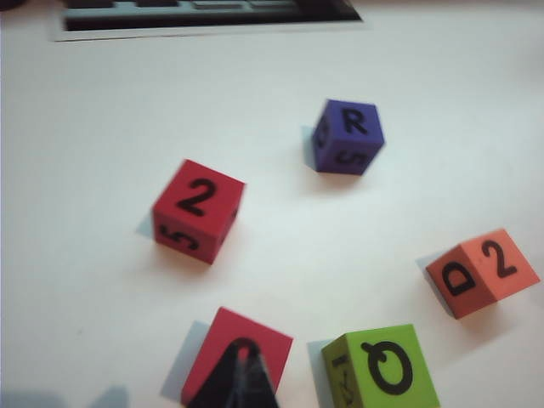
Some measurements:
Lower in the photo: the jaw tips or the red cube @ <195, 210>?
the jaw tips
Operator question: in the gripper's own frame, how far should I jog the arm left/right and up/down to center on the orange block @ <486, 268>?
0.167 metres to the right and 0.109 metres down
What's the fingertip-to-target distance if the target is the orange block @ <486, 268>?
about 0.266 metres
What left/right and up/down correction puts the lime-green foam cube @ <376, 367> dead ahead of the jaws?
0.069 metres to the right and 0.126 metres down
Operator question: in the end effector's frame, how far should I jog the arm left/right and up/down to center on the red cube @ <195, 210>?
0.051 metres to the left and 0.055 metres down
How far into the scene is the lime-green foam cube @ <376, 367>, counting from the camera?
about 0.241 metres
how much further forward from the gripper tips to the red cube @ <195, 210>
about 0.170 metres
